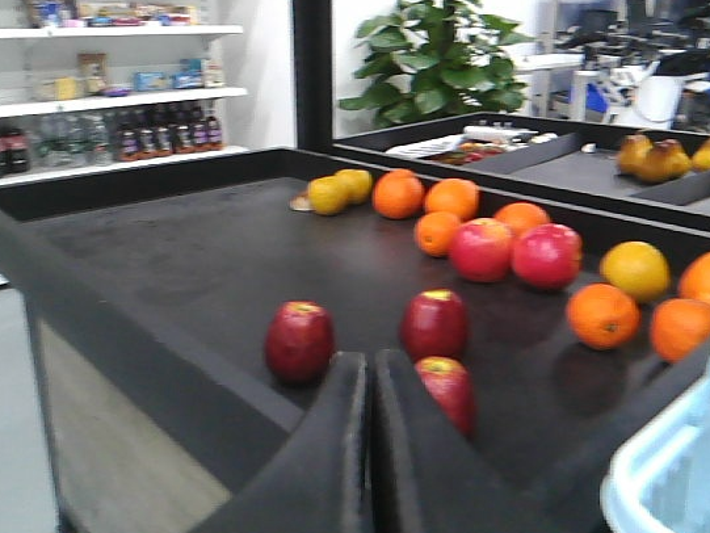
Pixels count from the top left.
**The spot at pixel x=601, y=168 or the spot at pixel x=420, y=4: which one is nearer the camera? Answer in a sentence.**
Of the spot at pixel x=420, y=4 and the spot at pixel x=601, y=168, the one nearer the lens is the spot at pixel x=601, y=168.

**From where this photo was taken, how far away is the spot at pixel x=330, y=290? Answer in cm. Answer in a sentence.**
The spot at pixel x=330, y=290 is at a depth of 90.9 centimeters.

**Which is closer to where the photo was taken from, the spot at pixel x=187, y=492 or the spot at pixel x=118, y=464? Answer in a sentence.**
In the comparison between the spot at pixel x=187, y=492 and the spot at pixel x=118, y=464, the closer to the camera is the spot at pixel x=187, y=492.

**how far the spot at pixel x=330, y=290 from the spot at pixel x=601, y=168
Answer in cm. Answer in a sentence.**
distance from the spot at pixel x=330, y=290 to the spot at pixel x=601, y=168 is roughly 97.7 centimeters

**I want to know how far the spot at pixel x=196, y=275 is from the camera. Answer in cm. Answer in a sentence.**
In this image, the depth of the spot at pixel x=196, y=275 is roughly 96.4 centimeters.

**distance the spot at pixel x=187, y=492 and the spot at pixel x=196, y=275
Answer in cm. Answer in a sentence.**
The vector from the spot at pixel x=187, y=492 to the spot at pixel x=196, y=275 has a length of 30.2 centimeters.

**Does the spot at pixel x=307, y=76 lie beyond 300 centimeters of the camera?**
no

**How far apart are the spot at pixel x=307, y=76 and the spot at pixel x=420, y=4 in real space, point to point? Answer in cm. Answer in a sentence.**
The spot at pixel x=307, y=76 and the spot at pixel x=420, y=4 are 163.4 centimeters apart.

